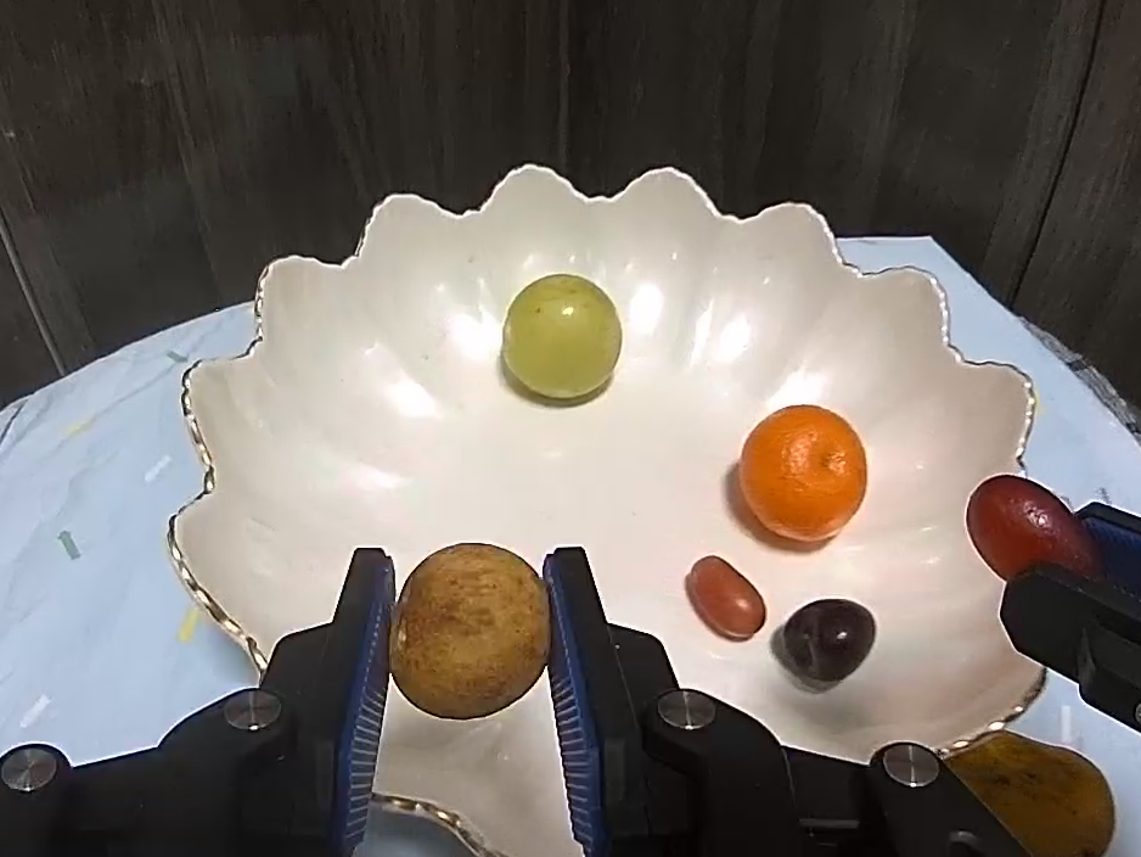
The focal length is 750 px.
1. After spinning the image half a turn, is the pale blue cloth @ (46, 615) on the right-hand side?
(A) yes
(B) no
(A)
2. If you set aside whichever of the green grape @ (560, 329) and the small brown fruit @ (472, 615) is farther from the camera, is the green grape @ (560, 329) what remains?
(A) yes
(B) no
(B)
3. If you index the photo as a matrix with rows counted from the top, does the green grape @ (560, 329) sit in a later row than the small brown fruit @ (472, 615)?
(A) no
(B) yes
(A)
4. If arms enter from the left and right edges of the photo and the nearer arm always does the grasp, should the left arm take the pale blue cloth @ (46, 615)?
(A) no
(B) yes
(B)
